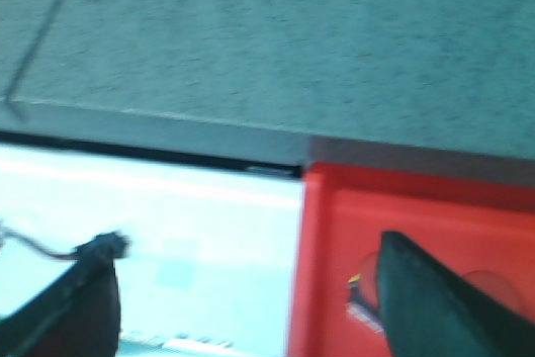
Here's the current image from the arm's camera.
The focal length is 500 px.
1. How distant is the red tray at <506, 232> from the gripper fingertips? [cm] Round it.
34
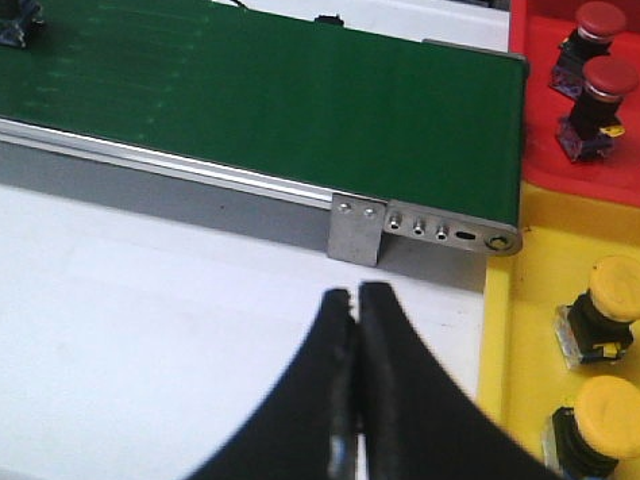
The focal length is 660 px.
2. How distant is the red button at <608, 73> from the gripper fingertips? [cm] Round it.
40
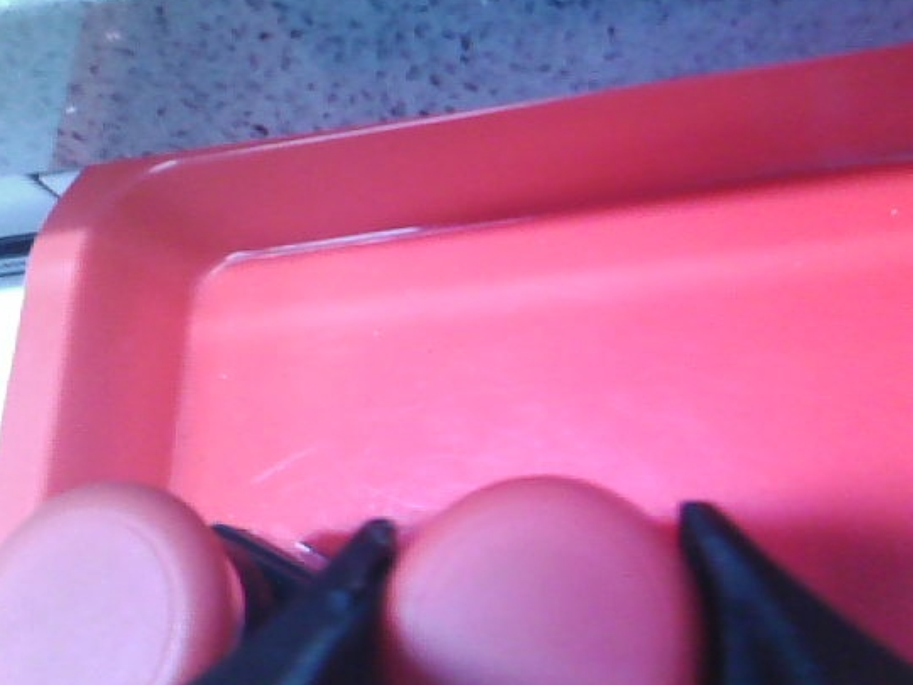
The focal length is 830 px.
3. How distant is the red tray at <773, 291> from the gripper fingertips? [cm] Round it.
10
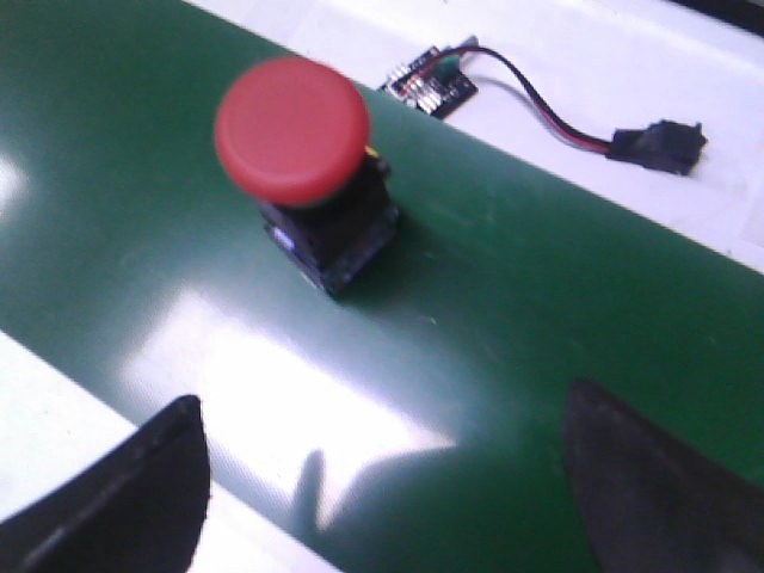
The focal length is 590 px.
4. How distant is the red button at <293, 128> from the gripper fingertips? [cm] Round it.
7
